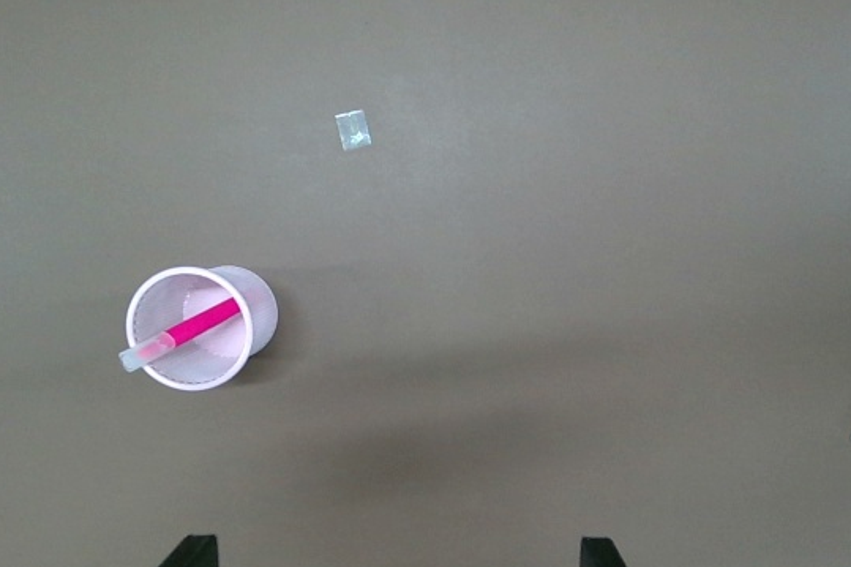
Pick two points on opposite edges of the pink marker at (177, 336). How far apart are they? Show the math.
Real size ≈ 9.1 cm
Edges: (122, 364), (238, 306)
Size in pixels = sqrt((238 - 122)^2 + (364 - 306)^2) = 130 px
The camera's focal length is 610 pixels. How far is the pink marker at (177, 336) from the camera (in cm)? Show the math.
Depth = focal length * real size / size in pixels = 610 * 9.1 / 130 = 42.7 cm
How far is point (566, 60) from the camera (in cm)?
50.8
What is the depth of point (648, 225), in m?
0.533
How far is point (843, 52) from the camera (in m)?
0.516
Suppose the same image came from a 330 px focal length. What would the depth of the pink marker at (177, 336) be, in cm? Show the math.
Depth = focal length * real size / size in pixels = 330 * 9.1 / 130 = 23.1 cm
